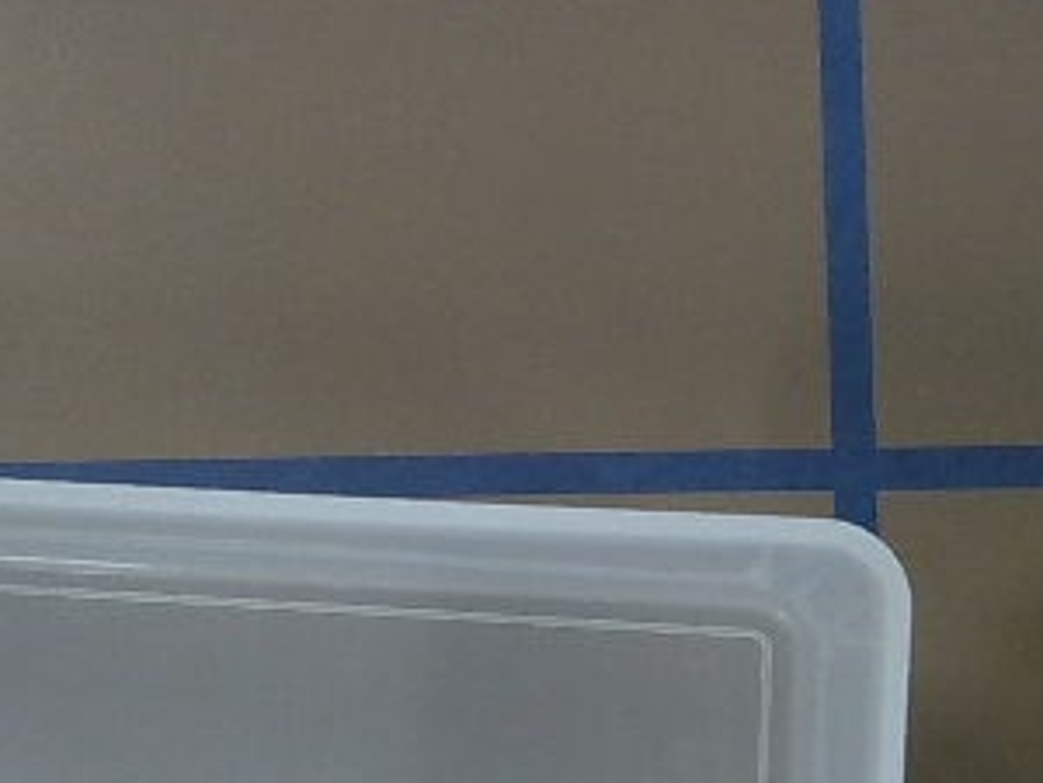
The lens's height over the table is 35.7 centimeters.
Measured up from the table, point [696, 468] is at 0.0 centimeters.
